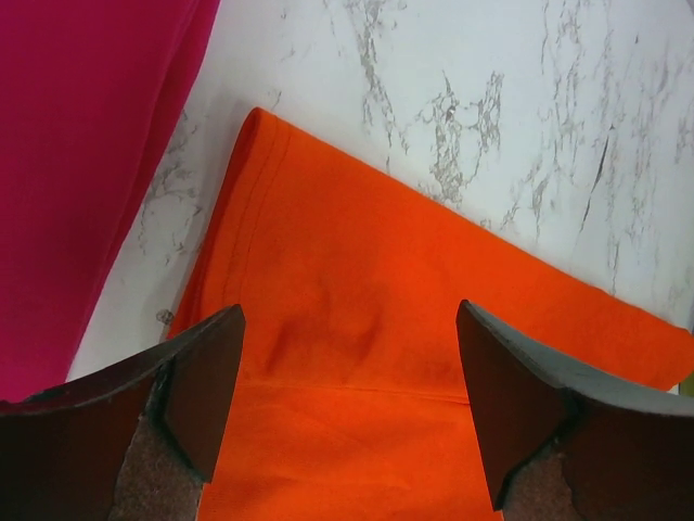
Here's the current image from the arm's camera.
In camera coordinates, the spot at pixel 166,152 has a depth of 16.9 cm.
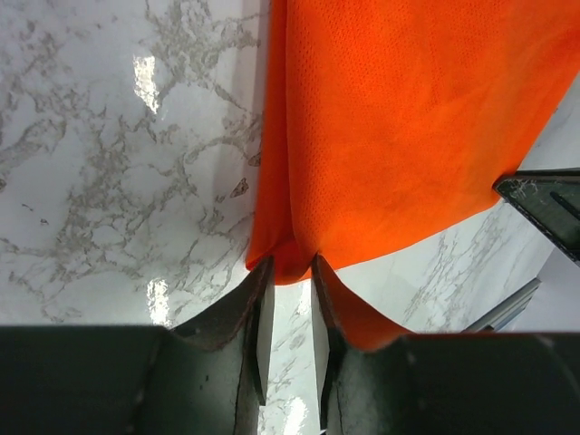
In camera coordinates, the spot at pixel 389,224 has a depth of 18.2 cm.
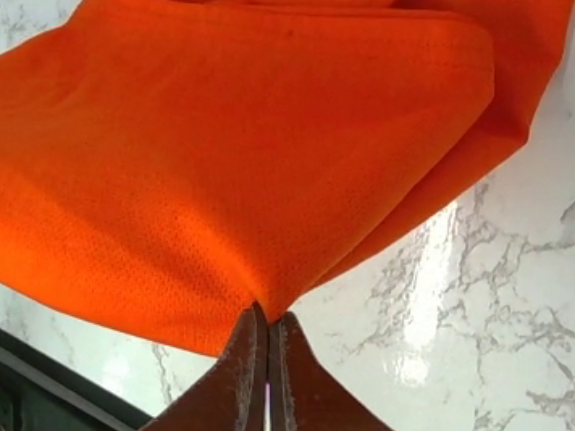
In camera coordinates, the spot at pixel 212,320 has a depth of 15.5 cm.
